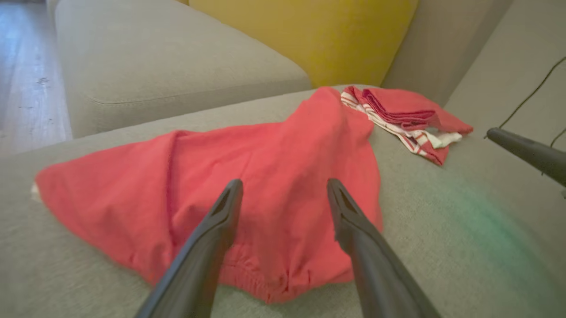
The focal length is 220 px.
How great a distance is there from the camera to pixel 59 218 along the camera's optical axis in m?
0.136

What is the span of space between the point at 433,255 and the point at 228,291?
166 mm

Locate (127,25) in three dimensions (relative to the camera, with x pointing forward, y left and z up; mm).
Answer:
(567, 424, 391)

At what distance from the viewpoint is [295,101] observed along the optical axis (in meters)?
0.369

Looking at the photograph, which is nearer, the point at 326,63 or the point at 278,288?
the point at 278,288

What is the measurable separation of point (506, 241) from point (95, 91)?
1.999 feet

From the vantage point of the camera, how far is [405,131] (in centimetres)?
31.1

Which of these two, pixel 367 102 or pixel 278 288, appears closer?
pixel 278 288

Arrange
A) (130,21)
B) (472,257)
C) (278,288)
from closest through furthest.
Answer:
(278,288)
(472,257)
(130,21)

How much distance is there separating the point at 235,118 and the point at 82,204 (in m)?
0.195

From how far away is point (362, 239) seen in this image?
0.074 meters

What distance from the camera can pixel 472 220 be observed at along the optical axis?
8.76 inches

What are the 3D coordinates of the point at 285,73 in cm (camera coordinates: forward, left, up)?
(56.5, -0.8, 25.0)

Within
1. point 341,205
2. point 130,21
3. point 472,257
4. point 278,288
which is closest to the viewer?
point 341,205

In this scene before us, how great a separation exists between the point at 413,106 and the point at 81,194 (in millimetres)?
424

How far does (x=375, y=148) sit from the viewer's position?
0.283 metres

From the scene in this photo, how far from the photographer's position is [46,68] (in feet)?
3.419

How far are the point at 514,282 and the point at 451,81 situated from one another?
784mm

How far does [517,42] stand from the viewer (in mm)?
670

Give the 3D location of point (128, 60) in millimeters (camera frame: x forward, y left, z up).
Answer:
(416, 304, 213)

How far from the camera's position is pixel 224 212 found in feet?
0.270

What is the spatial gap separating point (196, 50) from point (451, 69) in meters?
0.759

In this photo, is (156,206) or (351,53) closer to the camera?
(156,206)
